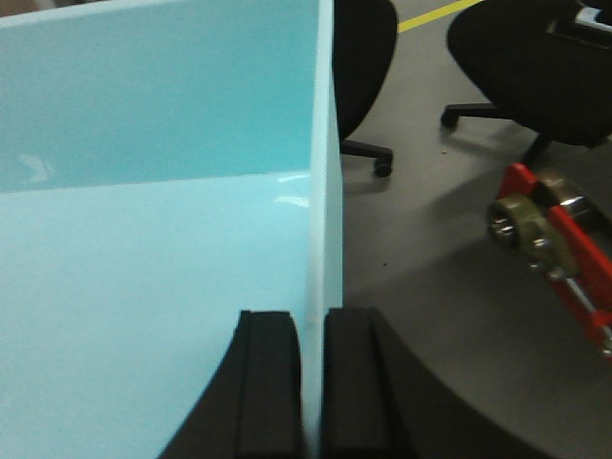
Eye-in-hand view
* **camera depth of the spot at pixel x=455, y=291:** 1.215m
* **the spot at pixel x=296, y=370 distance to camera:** 0.093m
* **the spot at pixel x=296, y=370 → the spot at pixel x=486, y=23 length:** 1.297m
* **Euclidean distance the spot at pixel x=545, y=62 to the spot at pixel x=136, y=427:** 1.116m
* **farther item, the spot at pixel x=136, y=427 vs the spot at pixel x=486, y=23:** The spot at pixel x=486, y=23
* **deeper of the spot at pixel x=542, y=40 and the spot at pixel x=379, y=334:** The spot at pixel x=542, y=40
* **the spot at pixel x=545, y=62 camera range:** 1.057m
